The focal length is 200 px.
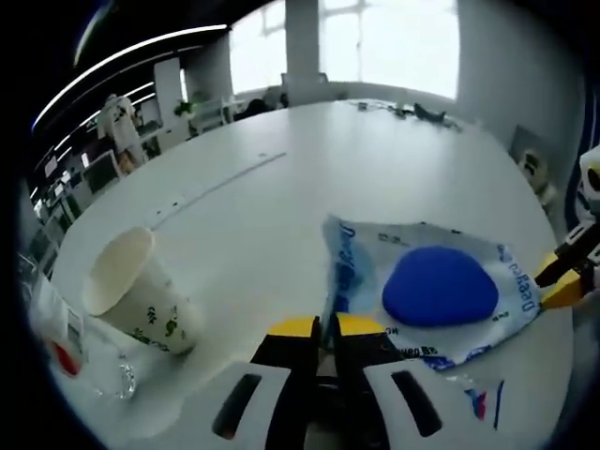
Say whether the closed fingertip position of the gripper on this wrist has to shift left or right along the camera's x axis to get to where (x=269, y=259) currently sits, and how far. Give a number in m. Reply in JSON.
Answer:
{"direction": "left", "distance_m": 0.044}

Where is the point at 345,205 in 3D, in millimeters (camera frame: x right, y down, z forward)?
(30, -30, 234)

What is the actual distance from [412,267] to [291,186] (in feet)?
0.638

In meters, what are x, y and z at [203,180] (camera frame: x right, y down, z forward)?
(-0.215, -0.094, 0.314)

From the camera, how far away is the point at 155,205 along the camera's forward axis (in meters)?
0.266

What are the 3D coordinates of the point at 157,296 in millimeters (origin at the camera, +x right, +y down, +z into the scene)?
(-92, 37, 80)

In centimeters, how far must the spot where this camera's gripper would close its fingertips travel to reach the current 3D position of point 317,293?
2.5

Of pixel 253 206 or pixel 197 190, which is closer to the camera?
pixel 253 206

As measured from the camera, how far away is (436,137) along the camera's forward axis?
1.705ft

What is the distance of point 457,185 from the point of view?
27.8cm

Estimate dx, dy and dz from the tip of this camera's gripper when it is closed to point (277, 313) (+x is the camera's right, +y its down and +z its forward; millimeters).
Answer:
(-29, 11, 12)

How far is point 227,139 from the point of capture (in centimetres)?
52.4

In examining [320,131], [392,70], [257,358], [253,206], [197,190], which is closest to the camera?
[257,358]

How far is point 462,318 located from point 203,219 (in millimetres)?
292

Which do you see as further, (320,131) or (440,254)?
(320,131)

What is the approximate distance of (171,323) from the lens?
8.9cm

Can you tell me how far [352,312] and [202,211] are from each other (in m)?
0.230

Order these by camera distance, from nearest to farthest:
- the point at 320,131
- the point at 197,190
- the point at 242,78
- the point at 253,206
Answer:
1. the point at 253,206
2. the point at 197,190
3. the point at 320,131
4. the point at 242,78

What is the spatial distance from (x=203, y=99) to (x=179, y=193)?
212.49 inches

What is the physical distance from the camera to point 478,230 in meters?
0.193

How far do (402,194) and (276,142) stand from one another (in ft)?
1.101

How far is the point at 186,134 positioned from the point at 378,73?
8.755ft

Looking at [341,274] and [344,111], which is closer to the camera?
[341,274]

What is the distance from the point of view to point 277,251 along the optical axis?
0.183 metres

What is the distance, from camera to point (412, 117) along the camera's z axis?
2.525ft

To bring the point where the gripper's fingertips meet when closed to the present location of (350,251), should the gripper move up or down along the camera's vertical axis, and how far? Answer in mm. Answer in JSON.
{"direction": "up", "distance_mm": 34}

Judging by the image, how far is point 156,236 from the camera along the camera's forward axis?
205mm
